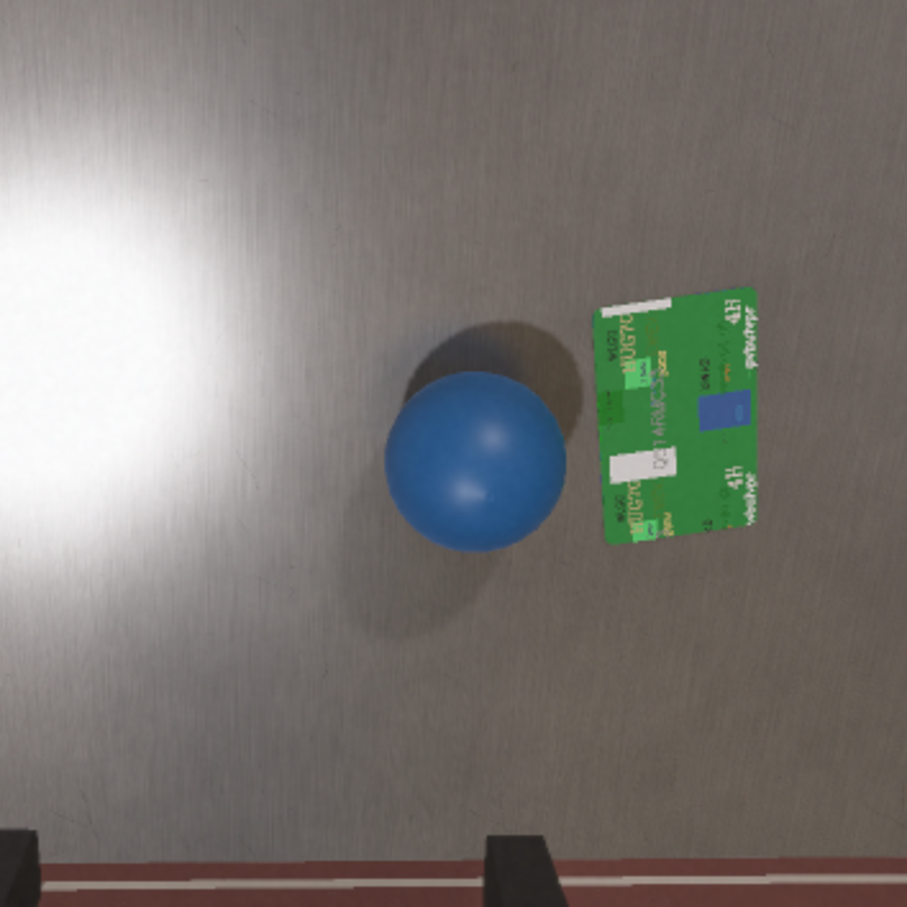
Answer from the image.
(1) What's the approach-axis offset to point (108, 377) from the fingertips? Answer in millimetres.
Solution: Looks like 275 mm.
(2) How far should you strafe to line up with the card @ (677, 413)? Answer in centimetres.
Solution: 12.3 cm to the right or so.
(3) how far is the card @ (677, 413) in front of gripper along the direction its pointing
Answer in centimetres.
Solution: 28.1 cm ahead.
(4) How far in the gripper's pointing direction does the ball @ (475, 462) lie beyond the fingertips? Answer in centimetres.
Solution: Something like 22.5 cm.
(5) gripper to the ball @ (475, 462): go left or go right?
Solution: I'm going with right.
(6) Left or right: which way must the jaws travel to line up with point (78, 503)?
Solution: That's left.
